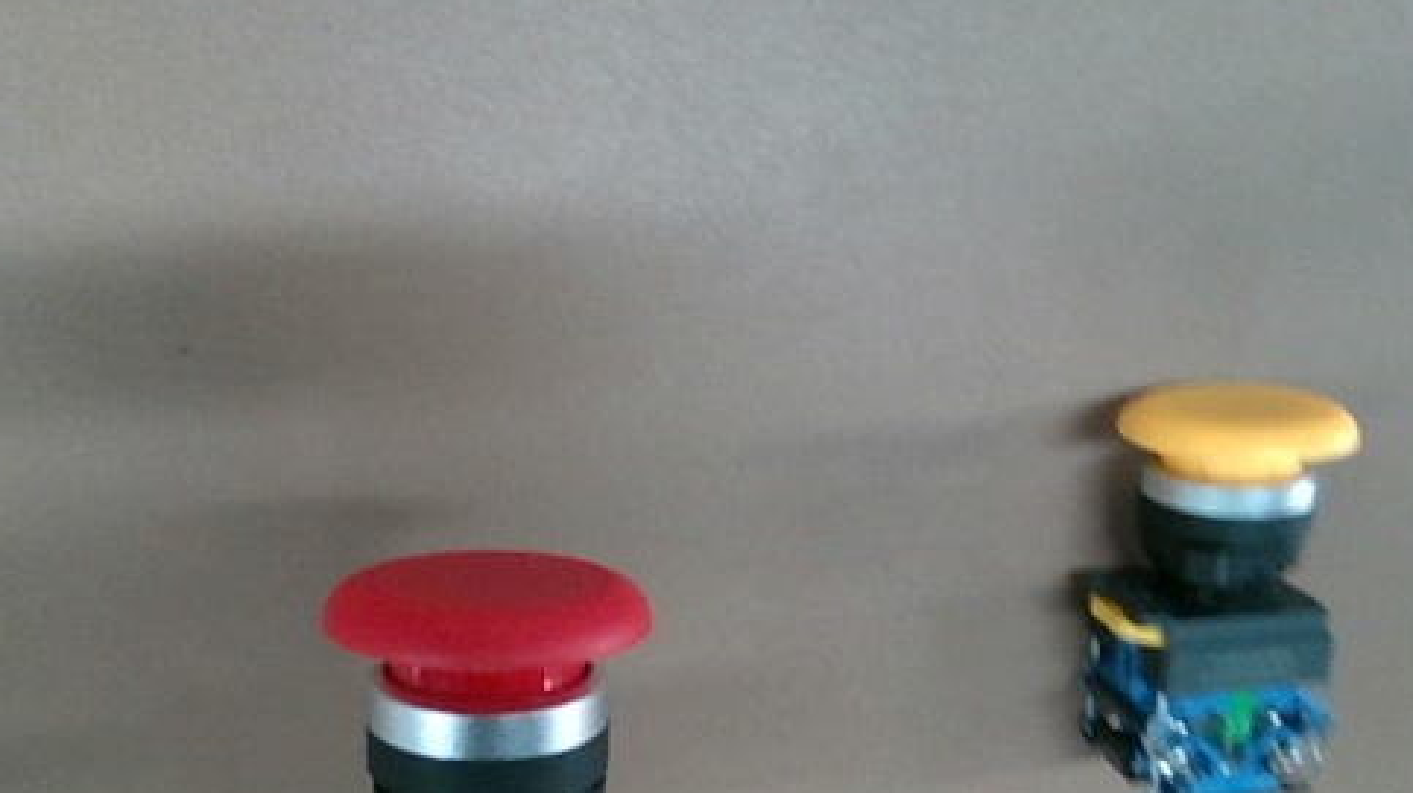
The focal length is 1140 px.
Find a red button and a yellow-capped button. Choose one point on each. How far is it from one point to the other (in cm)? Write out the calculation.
Red button: at (490, 610), depth ~ 12.7 cm
Yellow-capped button: at (1221, 592), depth ~ 20.8 cm
Difference across the image ~ 13.0 cm
Depth difference = 20.8 - 12.7 = 8.1 cm
Distance = sqrt(difference across the image**2 + depth difference**2) = sqrt(13.0**2 + 8.1**2) = 15.3 cm
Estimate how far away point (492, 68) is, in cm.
19.8
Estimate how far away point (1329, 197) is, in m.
0.213
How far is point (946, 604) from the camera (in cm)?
23.2
